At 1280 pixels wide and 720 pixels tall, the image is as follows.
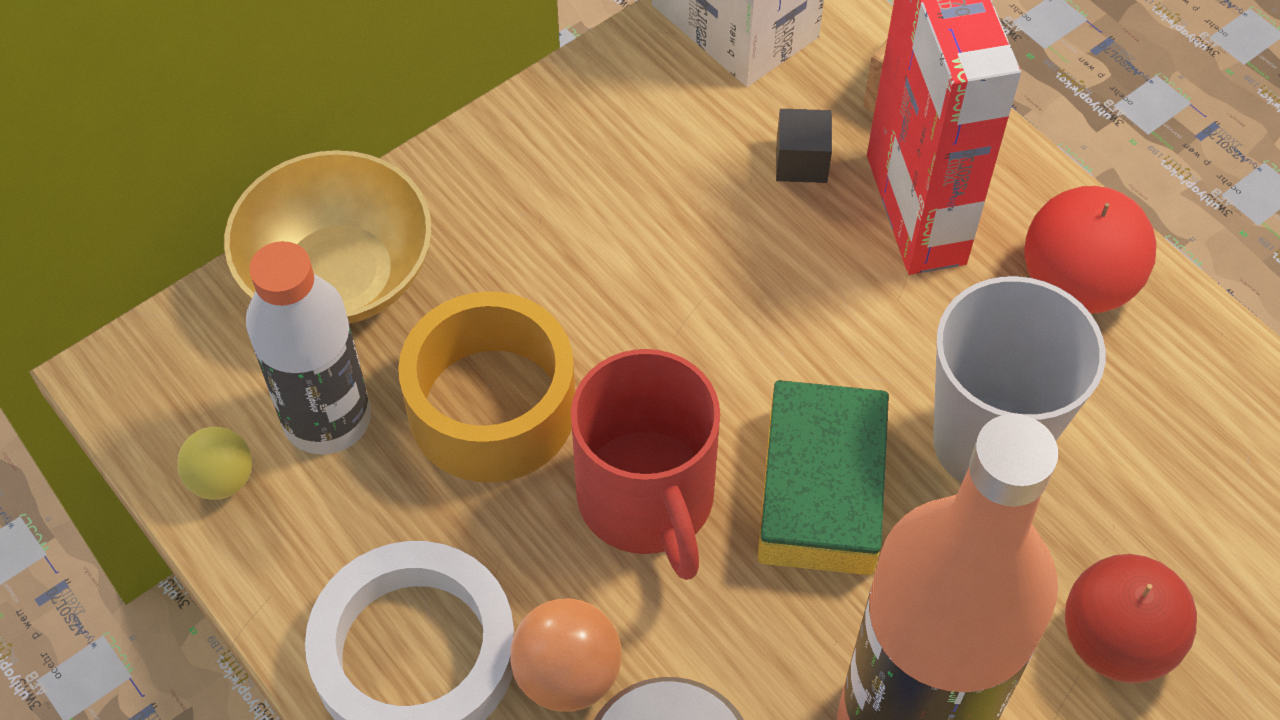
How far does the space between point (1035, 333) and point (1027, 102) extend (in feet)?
4.341

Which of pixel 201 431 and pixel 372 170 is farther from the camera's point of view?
pixel 372 170

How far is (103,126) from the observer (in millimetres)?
1349

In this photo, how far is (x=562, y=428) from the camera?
981 mm

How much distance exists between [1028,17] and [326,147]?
109.9 centimetres

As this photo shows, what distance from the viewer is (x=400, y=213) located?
1054mm

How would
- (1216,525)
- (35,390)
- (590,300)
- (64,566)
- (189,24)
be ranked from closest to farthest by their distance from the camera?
(1216,525), (590,300), (189,24), (35,390), (64,566)

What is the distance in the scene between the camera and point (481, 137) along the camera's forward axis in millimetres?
1109

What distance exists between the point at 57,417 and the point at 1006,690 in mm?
1036

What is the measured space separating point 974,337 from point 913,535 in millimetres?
250

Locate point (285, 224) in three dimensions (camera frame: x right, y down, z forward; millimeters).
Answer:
(-212, -81, 1059)

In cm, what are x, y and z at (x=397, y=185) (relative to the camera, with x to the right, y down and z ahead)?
(-14.3, -10.3, 104.9)

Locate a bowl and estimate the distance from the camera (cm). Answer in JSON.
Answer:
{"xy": [336, 225], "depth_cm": 106.9}

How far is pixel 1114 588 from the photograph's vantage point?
0.889m

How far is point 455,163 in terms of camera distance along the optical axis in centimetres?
109.9

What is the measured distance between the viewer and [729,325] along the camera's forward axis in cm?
103.8

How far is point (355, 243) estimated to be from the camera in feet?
3.487

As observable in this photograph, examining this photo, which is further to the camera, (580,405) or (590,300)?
(590,300)
